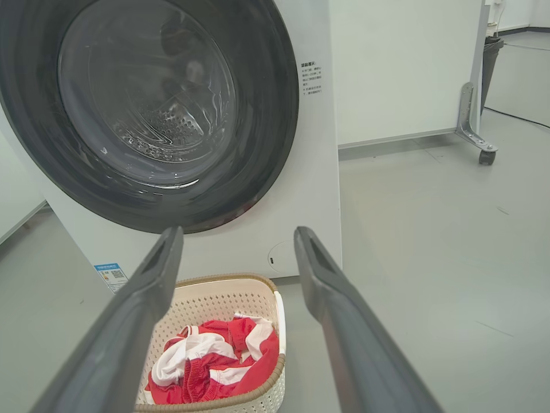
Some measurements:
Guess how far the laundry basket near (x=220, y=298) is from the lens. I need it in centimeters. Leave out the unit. 54.3
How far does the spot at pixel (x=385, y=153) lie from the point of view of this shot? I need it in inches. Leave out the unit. 49.6
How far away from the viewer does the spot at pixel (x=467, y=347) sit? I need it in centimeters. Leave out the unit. 49.6
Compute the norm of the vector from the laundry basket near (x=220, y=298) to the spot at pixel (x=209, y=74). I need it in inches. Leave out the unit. 16.0
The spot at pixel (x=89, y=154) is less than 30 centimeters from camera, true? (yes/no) no
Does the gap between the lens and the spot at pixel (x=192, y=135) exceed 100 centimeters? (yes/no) no
